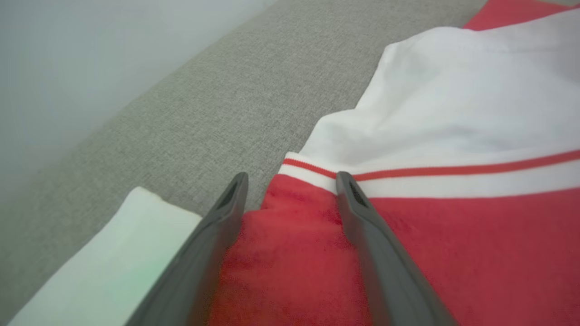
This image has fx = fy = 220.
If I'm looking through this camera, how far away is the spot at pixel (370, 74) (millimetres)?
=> approx. 185 millimetres
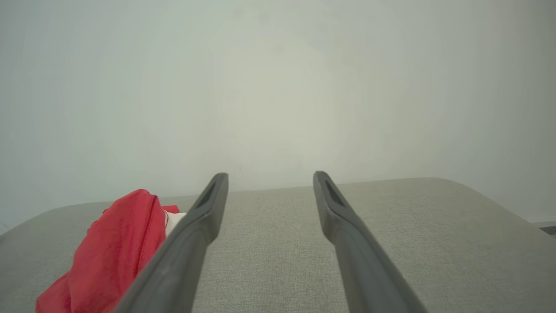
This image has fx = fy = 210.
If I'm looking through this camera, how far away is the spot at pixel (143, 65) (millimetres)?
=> approx. 565 millimetres
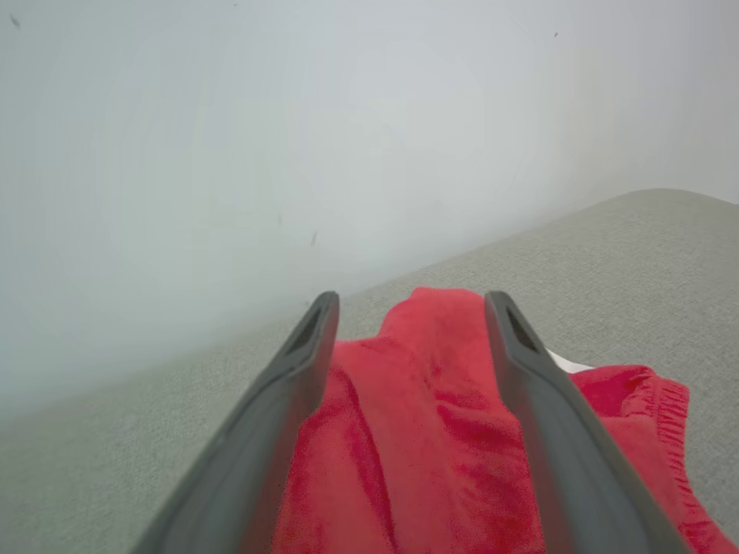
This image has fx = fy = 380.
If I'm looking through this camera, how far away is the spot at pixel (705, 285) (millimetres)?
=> approx. 291 millimetres
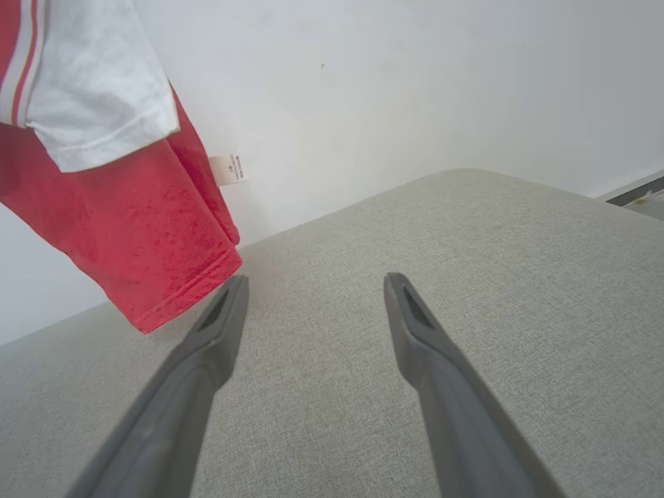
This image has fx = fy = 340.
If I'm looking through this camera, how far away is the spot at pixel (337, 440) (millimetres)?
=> approx. 204 millimetres
